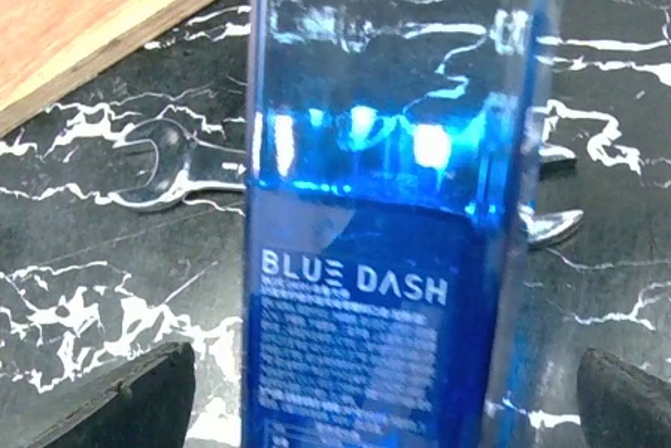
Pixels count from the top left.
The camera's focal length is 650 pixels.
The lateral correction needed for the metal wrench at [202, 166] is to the left.
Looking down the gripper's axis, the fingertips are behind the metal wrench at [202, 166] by 0.160 meters.
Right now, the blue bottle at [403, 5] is 0.076 meters from the gripper tips.
